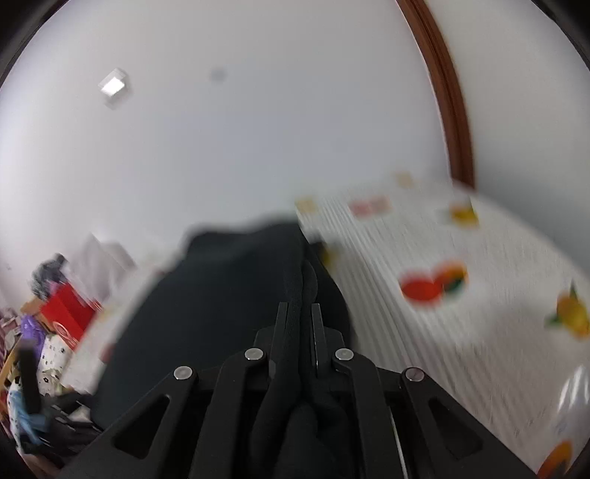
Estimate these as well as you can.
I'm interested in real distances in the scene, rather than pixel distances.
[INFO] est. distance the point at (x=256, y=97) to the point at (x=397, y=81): 34.8 centimeters
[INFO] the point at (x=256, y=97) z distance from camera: 44.8 centimeters
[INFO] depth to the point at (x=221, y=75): 41.8 centimeters
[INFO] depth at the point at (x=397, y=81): 42.2 centimeters
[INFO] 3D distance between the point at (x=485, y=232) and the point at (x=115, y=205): 88.1 centimeters
